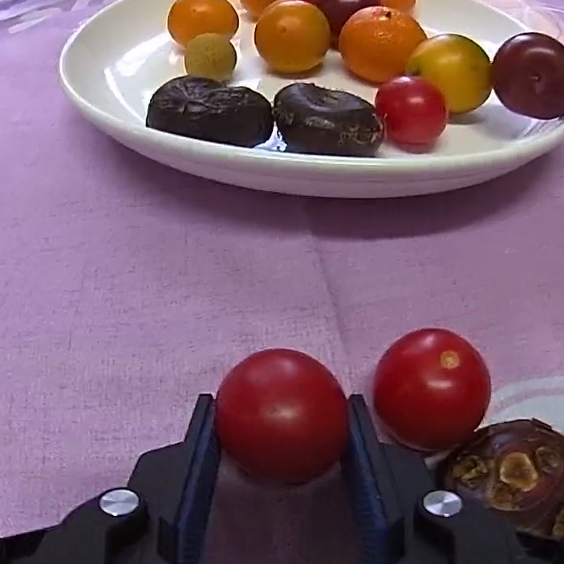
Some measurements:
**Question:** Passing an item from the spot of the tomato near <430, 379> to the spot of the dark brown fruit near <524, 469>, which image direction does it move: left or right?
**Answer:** right

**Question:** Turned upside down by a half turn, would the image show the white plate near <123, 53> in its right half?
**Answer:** yes

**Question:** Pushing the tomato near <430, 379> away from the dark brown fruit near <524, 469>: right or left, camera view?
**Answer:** left

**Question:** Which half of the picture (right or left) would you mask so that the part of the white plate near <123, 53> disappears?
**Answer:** left

